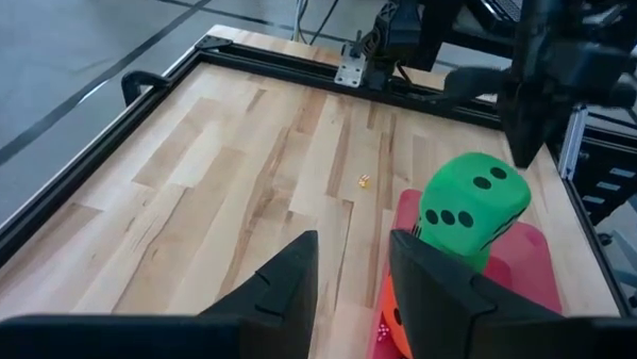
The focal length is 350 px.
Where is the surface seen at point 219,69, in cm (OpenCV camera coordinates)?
(-20.1, -22.3, 70.4)

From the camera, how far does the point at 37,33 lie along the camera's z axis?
91.93 inches

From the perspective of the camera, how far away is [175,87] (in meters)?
0.640

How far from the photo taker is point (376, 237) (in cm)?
46.6

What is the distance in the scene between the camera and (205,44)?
731 mm

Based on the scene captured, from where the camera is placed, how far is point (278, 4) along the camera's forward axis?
322.0 cm

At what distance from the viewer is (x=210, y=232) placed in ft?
1.436

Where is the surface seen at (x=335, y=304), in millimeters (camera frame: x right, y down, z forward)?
(20, 143, 393)

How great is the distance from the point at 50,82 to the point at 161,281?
221.2 cm

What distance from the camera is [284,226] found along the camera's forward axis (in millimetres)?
459

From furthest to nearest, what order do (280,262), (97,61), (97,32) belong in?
1. (97,32)
2. (97,61)
3. (280,262)

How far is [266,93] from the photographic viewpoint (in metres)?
0.670

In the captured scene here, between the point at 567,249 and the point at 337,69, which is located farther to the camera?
the point at 337,69

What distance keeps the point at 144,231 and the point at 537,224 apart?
0.561 m

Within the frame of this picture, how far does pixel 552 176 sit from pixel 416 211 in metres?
0.300

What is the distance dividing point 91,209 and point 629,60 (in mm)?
593

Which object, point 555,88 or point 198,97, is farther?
point 198,97

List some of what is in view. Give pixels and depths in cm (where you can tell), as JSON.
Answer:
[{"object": "green die", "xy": [470, 205]}, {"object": "tiny yellow die", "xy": [363, 181], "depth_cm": 53.6}]
